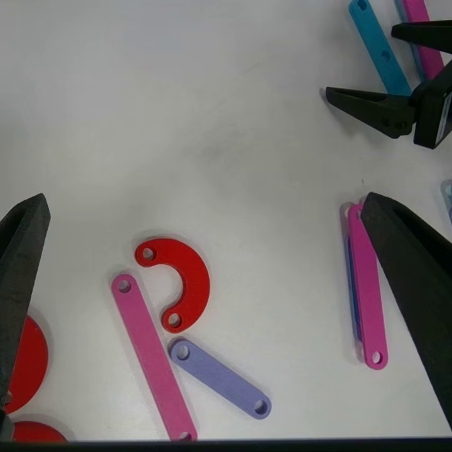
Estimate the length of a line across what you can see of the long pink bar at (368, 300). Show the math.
True size ≈ 13.1 cm
Edge pixels: (357, 204), (377, 369)
Size in the image = √((377 - 357)² + (369 - 204)²) = 166 px
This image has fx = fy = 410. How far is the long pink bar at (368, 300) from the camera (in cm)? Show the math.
Distance = focal length · true size / size in the image = 410 · 13.1 / 166 = 32.4 cm
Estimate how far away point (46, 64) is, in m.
0.299
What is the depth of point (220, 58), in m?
0.331
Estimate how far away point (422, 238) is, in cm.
10.1
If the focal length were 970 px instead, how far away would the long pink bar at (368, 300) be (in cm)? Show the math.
Distance = focal length · true size / size in the image = 970 · 13.1 / 166 = 76.5 cm
